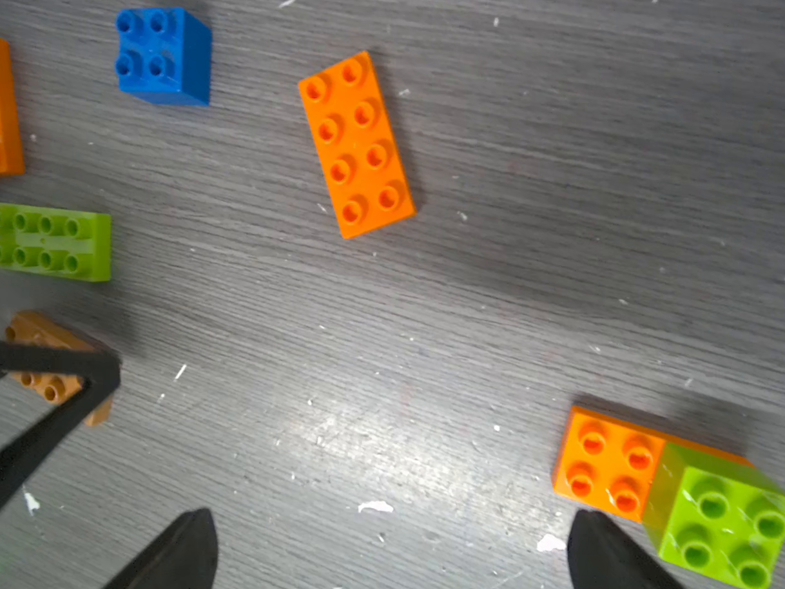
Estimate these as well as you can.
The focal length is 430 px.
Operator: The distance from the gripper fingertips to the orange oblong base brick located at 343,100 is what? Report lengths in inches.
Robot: Around 5.7 in
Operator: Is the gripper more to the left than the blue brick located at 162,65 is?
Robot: Nope
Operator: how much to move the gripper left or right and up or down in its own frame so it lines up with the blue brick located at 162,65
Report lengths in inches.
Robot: Left 3.9 in, up 3.3 in
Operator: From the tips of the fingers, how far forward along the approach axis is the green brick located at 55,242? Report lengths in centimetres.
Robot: Around 13.9 cm
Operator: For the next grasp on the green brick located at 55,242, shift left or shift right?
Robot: Left
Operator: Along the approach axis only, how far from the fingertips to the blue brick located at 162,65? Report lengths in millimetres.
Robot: Around 131 mm
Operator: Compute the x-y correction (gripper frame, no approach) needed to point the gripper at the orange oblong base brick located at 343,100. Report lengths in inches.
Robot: Left 1.0 in, up 2.8 in
